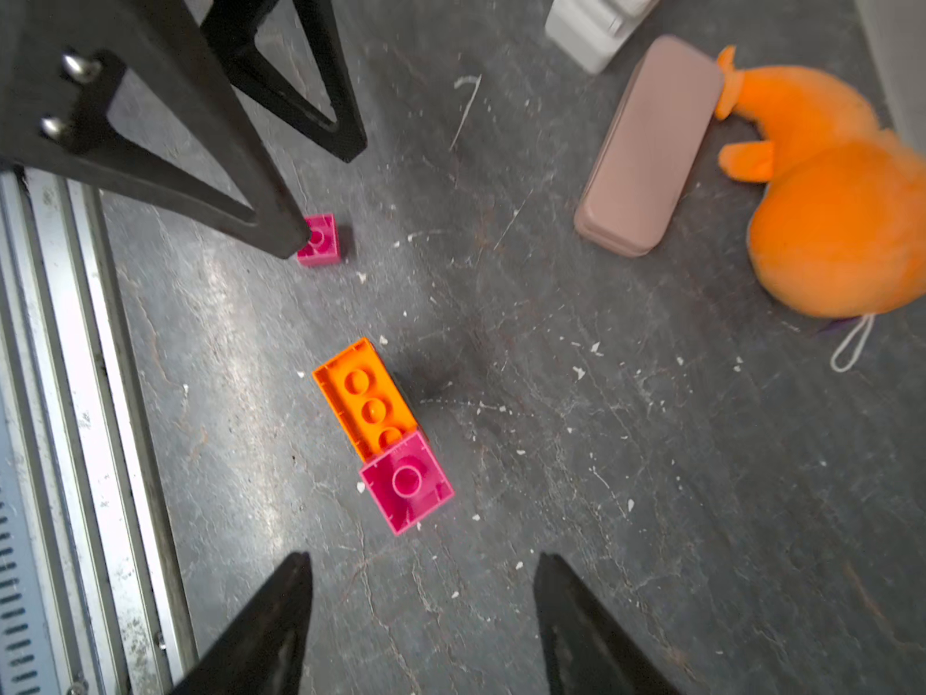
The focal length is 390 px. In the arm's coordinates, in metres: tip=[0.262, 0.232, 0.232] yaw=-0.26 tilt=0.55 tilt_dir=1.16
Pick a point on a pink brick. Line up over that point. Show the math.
Pink brick: pixel (405, 479)
Where the gripper would land: (415, 485)
Gap right in the picture ≈ -0.005 m
Gap up in the picture ≈ 0.002 m
Picture right, in the arm's axes = (cos(yaw), sin(yaw)) = (cos(-0.26), sin(-0.26)) = (0.966, -0.257)
Picture up, in the arm's axes = (-sin(yaw), cos(yaw)) = (0.257, 0.966)
Move = gap right × picture right + gap up × picture up = -0.005 × (0.966, -0.257) + 0.002 × (0.257, 0.966) = (-0.004, 0.003) m
Target = tip + move = (0.262, 0.232) + (-0.004, 0.003) = (0.258, 0.235) m
Length of the move = √((-0.004)² + 0.003²) = 0.005 m
Lined up before the move (within 0.02 m)? 0.005 < 0.02, so yes
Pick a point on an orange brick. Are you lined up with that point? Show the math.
Orange brick: pixel (355, 382)
Where the gripper would land: (415, 485)
Gap right in the picture ≈ -0.030 m
Gap up in the picture ≈ 0.042 m
Picture right, in the arm's axes = (cos(yaw), sin(yaw)) = (cos(-0.26), sin(-0.26)) = (0.966, -0.257)
Picture up, in the arm's axes = (-sin(yaw), cos(yaw)) = (0.257, 0.966)
Move = gap right × picture right + gap up × picture up = -0.030 × (0.966, -0.257) + 0.042 × (0.257, 0.966) = (-0.018, 0.048) m
Target = tip + move = (0.262, 0.232) + (-0.018, 0.048) = (0.244, 0.280) m
Length of the move = √((-0.018)² + 0.048²) = 0.051 m
Lined up (within 0.02 m)? 0.051 ≥ 0.02, so no
